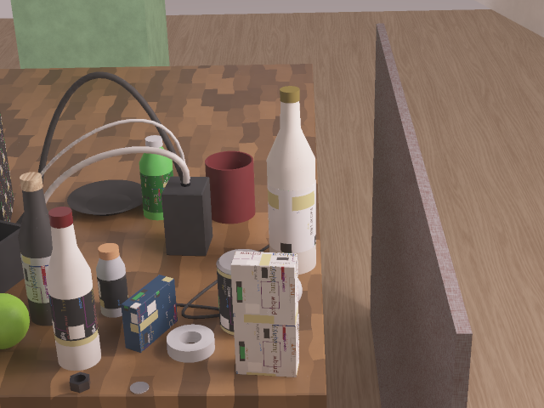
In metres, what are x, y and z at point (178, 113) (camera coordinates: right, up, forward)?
(-0.215, 0.207, 2.248)

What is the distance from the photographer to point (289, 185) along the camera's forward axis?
1.508 metres

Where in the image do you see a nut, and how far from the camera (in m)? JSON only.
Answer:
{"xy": [80, 382], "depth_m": 1.311}

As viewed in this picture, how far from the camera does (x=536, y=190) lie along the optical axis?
11.864ft

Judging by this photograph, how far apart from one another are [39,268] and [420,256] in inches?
24.12

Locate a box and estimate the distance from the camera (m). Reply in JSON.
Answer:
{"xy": [149, 313], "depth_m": 1.389}

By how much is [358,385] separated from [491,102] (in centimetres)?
223.2

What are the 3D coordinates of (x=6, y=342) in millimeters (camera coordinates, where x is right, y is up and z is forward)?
(-373, -194, 1379)

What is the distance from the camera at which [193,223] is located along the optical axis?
5.292ft

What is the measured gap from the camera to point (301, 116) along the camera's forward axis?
221.3 cm

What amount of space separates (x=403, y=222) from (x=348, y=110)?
8.439 feet

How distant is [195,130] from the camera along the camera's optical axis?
215.1 centimetres

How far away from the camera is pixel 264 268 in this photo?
4.135 feet

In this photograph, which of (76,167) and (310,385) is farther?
(76,167)

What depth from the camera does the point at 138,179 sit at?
192.4 centimetres

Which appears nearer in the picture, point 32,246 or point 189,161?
point 32,246

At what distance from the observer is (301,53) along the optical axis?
17.041 feet

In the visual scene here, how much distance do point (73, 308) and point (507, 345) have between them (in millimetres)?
1709

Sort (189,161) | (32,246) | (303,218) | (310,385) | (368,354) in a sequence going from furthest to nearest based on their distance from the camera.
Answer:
(368,354), (189,161), (303,218), (32,246), (310,385)
